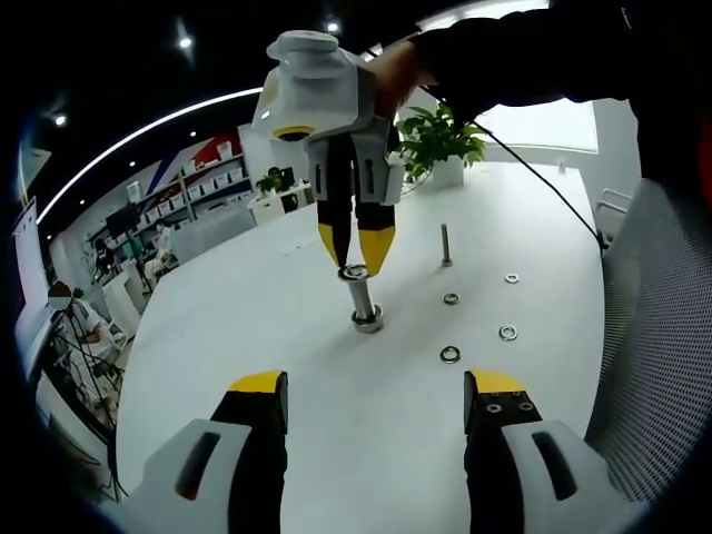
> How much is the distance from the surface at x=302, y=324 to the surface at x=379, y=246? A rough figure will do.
15 cm.
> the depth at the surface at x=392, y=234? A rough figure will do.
19 cm.
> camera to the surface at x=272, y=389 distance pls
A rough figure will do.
8 cm.
